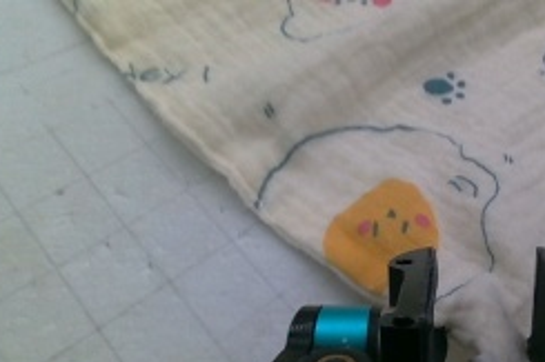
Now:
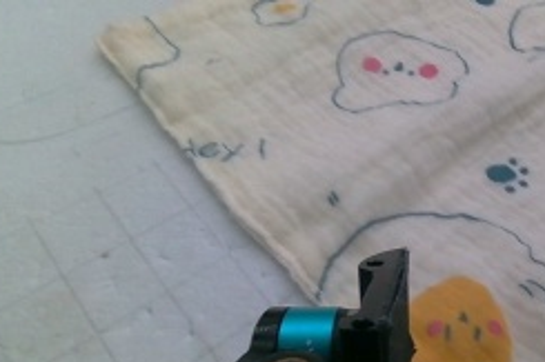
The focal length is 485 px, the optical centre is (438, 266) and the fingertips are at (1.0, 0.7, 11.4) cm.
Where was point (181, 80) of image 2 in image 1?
[118, 2]
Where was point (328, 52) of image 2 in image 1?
out of view
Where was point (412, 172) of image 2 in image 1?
[350, 85]
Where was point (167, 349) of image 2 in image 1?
[127, 281]
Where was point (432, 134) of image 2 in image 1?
[373, 44]
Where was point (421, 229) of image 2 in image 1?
[358, 142]
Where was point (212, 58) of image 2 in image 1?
out of view
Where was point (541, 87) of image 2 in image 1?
[483, 1]
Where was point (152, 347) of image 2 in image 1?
[111, 280]
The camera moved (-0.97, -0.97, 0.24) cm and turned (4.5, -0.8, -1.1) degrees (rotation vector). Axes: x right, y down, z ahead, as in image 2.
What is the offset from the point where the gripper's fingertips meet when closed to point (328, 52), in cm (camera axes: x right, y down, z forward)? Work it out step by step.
Match in image 1: out of view, so can't triangulate
Estimated depth ≈ 20.1 cm
Right of the camera = (x − centre x) × depth ÷ focal length = (328 − 438) × 20.1 ÷ 485 = -4.6 cm
Down from the camera = (y − centre y) × depth ÷ focal length = (52 − 266) × 20.1 ÷ 485 = -8.9 cm
Offset = (right, down, depth) − fingertips = (-4.6, -8.9, 20.1) − (1.0, 0.7, 11.4) = (-5.6, -9.6, 8.7) cm
If I closed now, would that point be between the fingertips? no
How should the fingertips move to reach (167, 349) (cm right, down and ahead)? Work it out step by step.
Match in image 1: (127, 281)
Lens distortion: small
Corrected for the turn = (127, 281) rotated by (-4.5, 0.8, 1.1) degrees = (134, 313)
Disparity in y = 313 − 349 = -36 px
Pixels from centre = 313 − 266 = 47 px
Depth = (focal length × move down − pixels from centre × move ahead) ÷ disparity = (485 × (-0.97) − 47 × 0.24) ÷ (-36) = (-470.45 − 11.28) ÷ (-36) = -481.73 ÷ (-36) = 13.4 cm
Right of the camera = (x − centre x) × depth ÷ focal length = (167 − 438) × 13.4 ÷ 485 = -7.5 cm
Down from the camera = (y − centre y) × depth ÷ focal length = (349 − 266) × 13.4 ÷ 485 = 2.3 cm
Offset = (right, down, depth) − fingertips = (-7.5, 2.3, 13.4) − (1.0, 0.7, 11.4) = (-8.5, 1.6, 2.0) cm
If I closed now, would that point be between the fingertips? no
